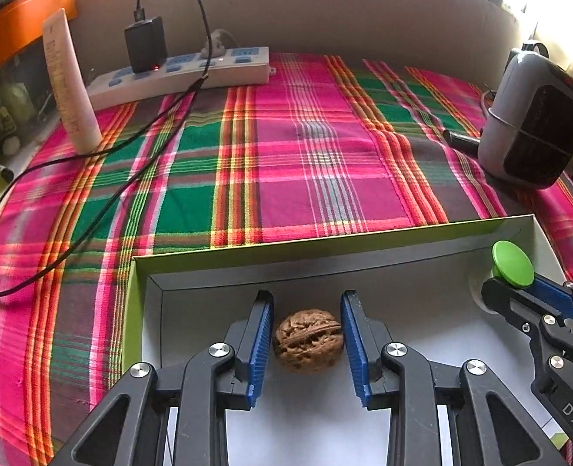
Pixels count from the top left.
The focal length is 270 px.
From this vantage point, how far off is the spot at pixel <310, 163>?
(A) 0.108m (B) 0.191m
B
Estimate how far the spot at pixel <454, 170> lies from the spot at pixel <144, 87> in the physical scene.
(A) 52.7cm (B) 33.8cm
B
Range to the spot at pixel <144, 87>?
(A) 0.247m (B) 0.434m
A
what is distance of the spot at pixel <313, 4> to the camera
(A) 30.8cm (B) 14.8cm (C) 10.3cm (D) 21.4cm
A
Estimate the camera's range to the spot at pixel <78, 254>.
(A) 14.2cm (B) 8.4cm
A
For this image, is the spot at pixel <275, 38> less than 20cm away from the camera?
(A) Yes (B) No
B
